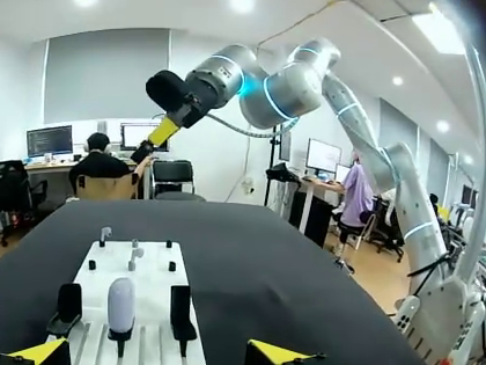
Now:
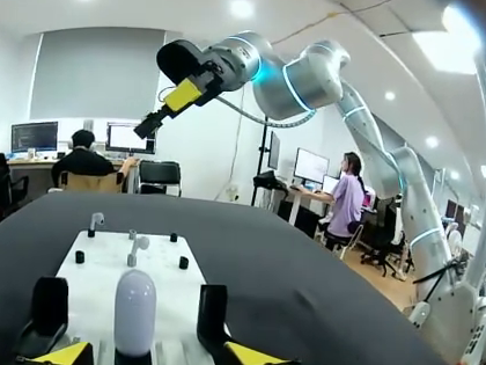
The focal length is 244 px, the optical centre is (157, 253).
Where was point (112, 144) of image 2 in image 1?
[127, 143]
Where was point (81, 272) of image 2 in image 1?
[93, 277]
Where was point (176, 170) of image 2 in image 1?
[189, 169]
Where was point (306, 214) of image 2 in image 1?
[319, 205]
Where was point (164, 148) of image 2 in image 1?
[177, 146]
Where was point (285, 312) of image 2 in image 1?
[251, 305]
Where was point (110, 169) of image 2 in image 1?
[125, 170]
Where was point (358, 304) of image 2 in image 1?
[329, 299]
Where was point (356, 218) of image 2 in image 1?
[368, 207]
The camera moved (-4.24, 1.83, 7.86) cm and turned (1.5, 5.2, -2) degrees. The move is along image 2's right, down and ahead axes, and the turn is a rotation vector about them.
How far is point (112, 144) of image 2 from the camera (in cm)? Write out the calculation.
Same point in image 1: (127, 143)
Lens distortion: too large to triangulate
Depth by eye ≈ 238.3 cm
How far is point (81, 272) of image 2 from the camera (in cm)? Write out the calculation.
Same point in image 1: (93, 277)
Lens distortion: small
With the camera's turn undone = (93, 277) rotated by (-1.5, -5.2, 2) degrees = (68, 282)
Shift in x = 68 − 81 = -13 px
Pixels from centre = 68 − 157 = -89 px
Depth = (focal length × move right − pixels from centre × move ahead) / shift = (244 × (-4.24) − (-89) × 7.86) / (-13) = (-1034.56 − (-699.54)) / (-13) = -335.02 / (-13) = 25.8 cm
